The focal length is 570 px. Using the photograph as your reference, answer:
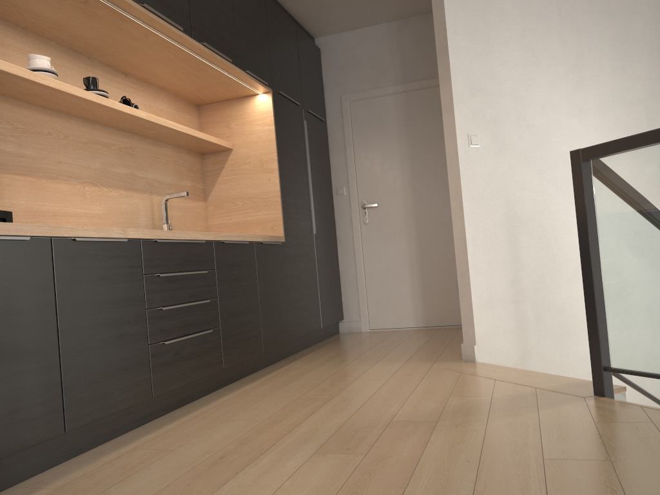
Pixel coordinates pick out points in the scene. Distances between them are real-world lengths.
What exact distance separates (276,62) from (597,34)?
2224 mm

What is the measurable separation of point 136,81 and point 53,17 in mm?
905

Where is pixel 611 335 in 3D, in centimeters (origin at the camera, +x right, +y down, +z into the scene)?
(111, 35, 226)

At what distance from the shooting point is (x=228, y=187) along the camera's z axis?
4151 millimetres

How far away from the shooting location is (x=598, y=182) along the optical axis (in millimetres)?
2267

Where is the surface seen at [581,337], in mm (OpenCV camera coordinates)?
(1592, 569, 3616)

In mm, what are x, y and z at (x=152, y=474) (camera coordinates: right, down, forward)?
(-572, 730, 1841)

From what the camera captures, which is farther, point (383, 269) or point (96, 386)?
point (383, 269)

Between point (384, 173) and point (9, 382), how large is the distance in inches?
146

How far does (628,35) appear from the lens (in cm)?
401

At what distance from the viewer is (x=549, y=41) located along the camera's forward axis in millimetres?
3661

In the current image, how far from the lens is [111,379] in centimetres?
225

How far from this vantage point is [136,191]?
344cm

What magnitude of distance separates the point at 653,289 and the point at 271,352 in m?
2.36

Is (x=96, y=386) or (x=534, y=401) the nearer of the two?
(x=96, y=386)

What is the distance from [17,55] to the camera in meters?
2.69

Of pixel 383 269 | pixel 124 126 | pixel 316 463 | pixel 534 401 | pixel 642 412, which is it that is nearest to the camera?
pixel 316 463

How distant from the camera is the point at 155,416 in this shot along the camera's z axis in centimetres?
256

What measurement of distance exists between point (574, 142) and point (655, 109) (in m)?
0.90

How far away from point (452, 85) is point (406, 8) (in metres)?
1.84

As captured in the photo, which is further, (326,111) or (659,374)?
(326,111)

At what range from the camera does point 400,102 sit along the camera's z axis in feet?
16.4

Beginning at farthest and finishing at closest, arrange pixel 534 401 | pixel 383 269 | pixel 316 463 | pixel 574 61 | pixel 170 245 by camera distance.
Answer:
pixel 383 269
pixel 574 61
pixel 170 245
pixel 534 401
pixel 316 463
